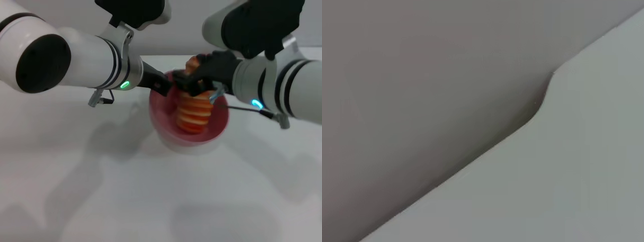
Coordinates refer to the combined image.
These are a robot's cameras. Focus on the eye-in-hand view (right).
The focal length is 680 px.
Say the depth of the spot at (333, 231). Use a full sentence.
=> The depth at the spot at (333, 231) is 16.4 inches.
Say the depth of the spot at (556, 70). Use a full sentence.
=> The depth at the spot at (556, 70) is 19.1 inches.
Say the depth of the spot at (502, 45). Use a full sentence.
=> The depth at the spot at (502, 45) is 16.9 inches.
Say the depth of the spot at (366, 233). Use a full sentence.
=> The depth at the spot at (366, 233) is 17.3 inches.
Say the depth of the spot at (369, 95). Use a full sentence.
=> The depth at the spot at (369, 95) is 14.8 inches.
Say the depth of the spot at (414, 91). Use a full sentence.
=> The depth at the spot at (414, 91) is 15.7 inches.
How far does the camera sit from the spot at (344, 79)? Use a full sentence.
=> From where the picture was taken, the spot at (344, 79) is about 14.0 inches away.
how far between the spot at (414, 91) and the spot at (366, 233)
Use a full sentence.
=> From the spot at (414, 91) to the spot at (366, 233) it is 4.1 inches.
